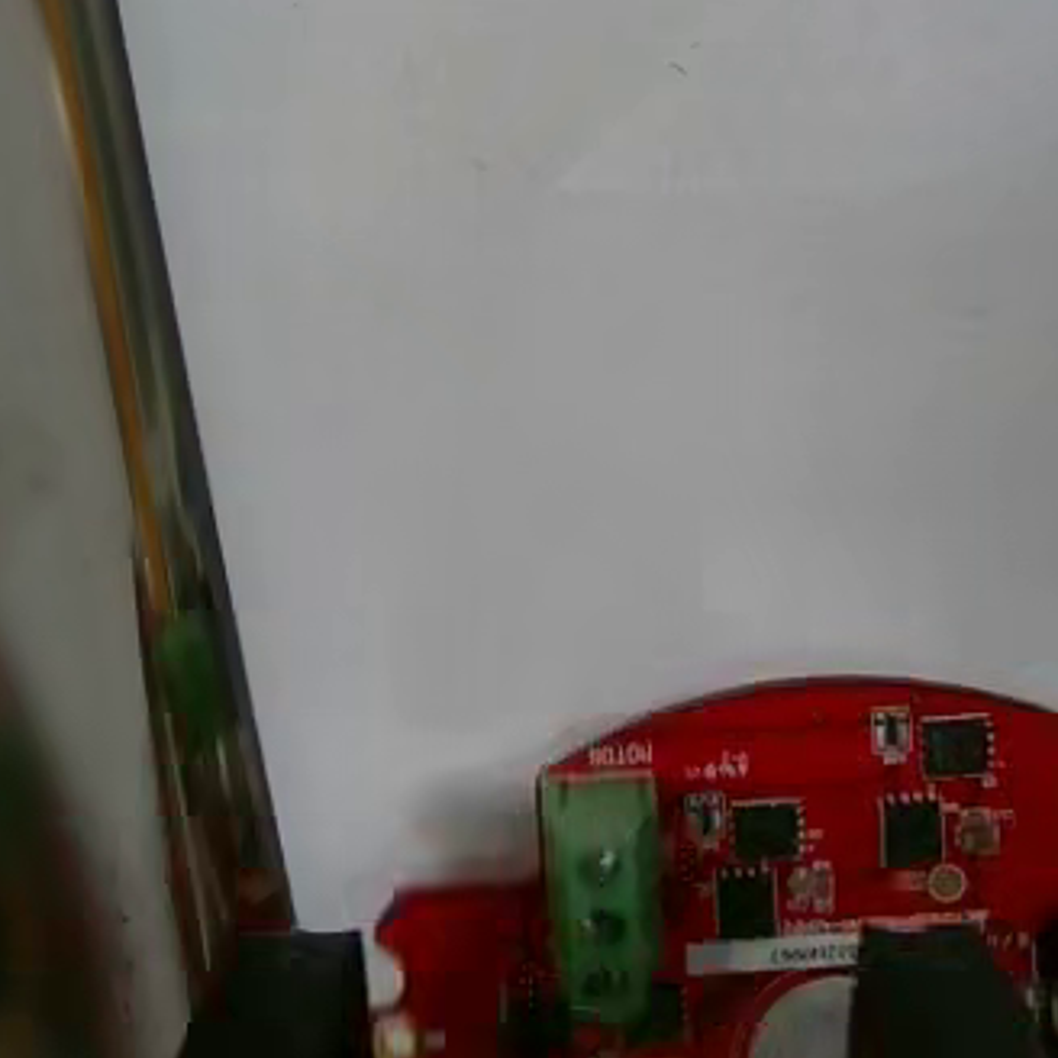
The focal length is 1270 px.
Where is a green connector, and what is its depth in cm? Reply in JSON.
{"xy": [601, 849], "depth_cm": 11.5}
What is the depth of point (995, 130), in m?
0.108
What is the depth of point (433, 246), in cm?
11.2
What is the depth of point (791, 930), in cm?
11.9
